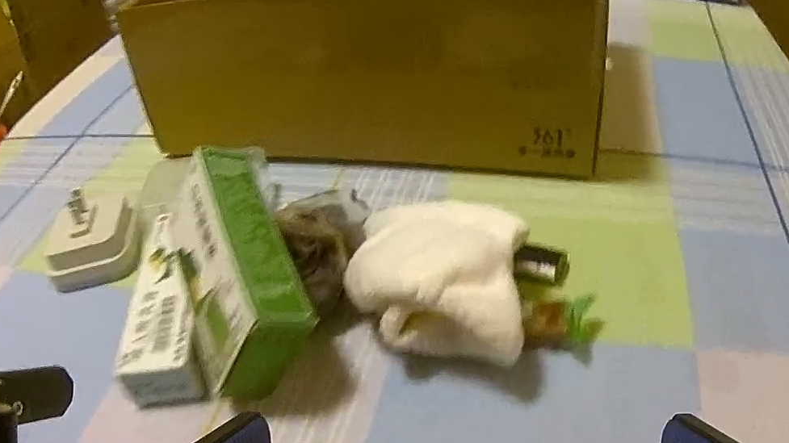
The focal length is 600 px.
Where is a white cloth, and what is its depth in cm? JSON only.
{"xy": [428, 266], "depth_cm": 25.6}
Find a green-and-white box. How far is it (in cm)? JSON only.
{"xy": [253, 314], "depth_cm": 23.5}
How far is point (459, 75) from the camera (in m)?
0.350
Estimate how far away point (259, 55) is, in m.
0.359
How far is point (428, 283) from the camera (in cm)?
25.1
